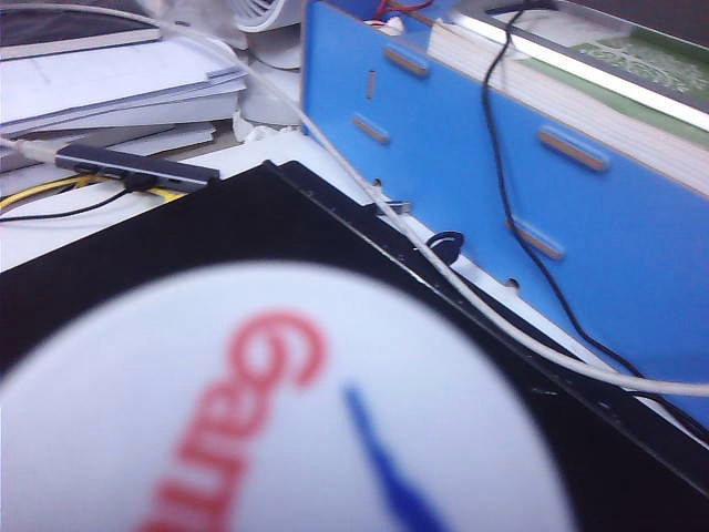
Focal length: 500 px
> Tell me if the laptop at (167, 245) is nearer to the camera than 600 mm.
yes
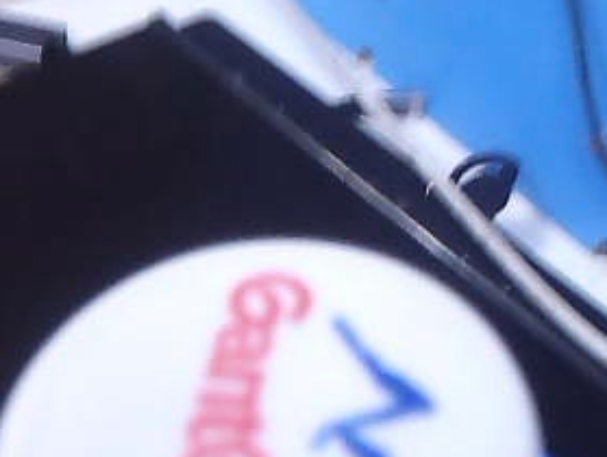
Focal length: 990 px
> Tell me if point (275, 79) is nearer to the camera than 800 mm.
yes
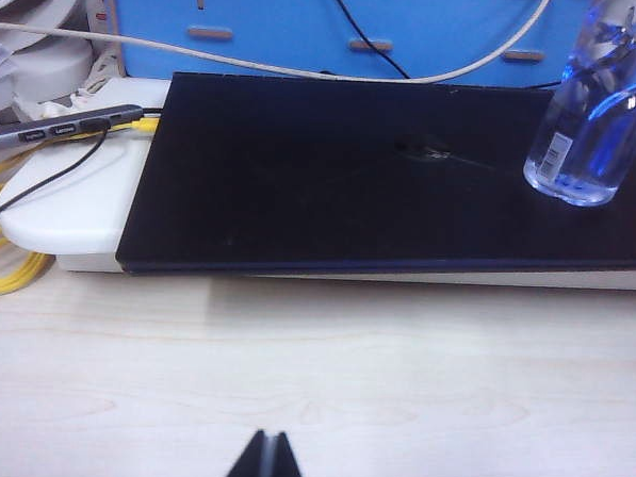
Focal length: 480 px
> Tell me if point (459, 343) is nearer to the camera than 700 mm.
yes
